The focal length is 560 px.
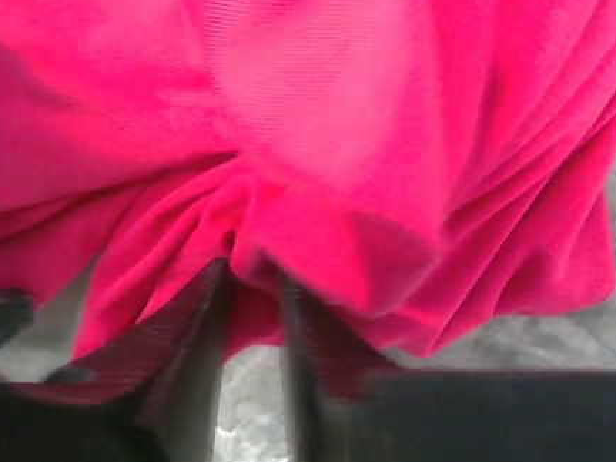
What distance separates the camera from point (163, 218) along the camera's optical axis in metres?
0.144

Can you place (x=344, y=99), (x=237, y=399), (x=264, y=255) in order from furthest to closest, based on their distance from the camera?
(x=237, y=399) → (x=264, y=255) → (x=344, y=99)

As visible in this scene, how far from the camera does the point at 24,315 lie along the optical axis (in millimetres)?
164

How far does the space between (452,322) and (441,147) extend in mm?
54

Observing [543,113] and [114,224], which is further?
[114,224]

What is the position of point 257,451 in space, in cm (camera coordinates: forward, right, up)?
(17.9, -1.6, -7.0)

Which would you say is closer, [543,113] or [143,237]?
[543,113]

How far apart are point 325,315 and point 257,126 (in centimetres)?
3.7

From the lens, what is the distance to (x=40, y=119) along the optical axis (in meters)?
0.141

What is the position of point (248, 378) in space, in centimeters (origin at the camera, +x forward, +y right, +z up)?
(17.6, -1.9, -4.6)

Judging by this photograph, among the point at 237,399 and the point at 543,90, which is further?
the point at 237,399

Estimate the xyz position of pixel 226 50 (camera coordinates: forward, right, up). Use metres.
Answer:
(0.100, -0.015, 0.033)

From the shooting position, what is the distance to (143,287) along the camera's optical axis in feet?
0.486

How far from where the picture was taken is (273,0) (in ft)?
0.313

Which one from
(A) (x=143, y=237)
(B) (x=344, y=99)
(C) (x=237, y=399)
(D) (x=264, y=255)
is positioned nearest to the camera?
(B) (x=344, y=99)

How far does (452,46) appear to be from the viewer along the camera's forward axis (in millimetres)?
102

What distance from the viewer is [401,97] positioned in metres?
0.097

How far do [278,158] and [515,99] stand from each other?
48mm

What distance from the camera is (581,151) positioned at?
0.428 feet

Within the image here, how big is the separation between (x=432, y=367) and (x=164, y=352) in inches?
3.79

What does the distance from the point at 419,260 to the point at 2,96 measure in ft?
0.379

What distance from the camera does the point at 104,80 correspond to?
13.4 cm

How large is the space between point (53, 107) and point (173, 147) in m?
0.034
